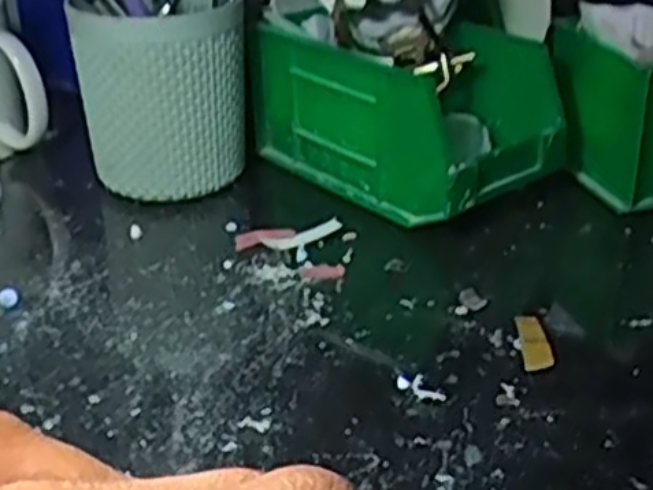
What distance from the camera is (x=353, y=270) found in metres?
0.471

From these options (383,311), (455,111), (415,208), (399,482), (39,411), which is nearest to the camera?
(399,482)

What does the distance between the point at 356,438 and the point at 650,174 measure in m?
0.252

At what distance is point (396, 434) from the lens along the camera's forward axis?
0.365m

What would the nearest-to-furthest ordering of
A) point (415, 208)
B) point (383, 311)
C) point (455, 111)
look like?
point (383, 311)
point (415, 208)
point (455, 111)

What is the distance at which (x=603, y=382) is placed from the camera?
389mm

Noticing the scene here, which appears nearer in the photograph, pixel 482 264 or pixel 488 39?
pixel 482 264

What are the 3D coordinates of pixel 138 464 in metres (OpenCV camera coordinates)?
(-0.070, 0.082, 0.354)

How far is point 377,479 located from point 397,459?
14 millimetres

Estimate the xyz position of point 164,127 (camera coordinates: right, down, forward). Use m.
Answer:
(-0.088, -0.064, 0.516)

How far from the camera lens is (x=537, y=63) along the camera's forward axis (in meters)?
0.526

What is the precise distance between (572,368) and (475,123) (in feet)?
0.646

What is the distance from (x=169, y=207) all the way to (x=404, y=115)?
0.150 meters

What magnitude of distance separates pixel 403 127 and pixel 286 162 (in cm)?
11.3

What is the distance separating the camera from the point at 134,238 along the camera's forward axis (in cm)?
50.8

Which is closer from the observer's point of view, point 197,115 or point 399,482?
point 399,482

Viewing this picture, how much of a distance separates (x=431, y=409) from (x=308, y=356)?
0.062m

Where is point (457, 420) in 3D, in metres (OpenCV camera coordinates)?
(0.052, 0.069, 0.369)

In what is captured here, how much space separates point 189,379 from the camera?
396 millimetres

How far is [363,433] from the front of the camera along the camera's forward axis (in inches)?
14.42

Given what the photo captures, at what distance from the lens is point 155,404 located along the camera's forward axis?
38.2 centimetres

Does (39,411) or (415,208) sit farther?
(415,208)

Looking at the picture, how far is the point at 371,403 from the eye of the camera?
1.258ft
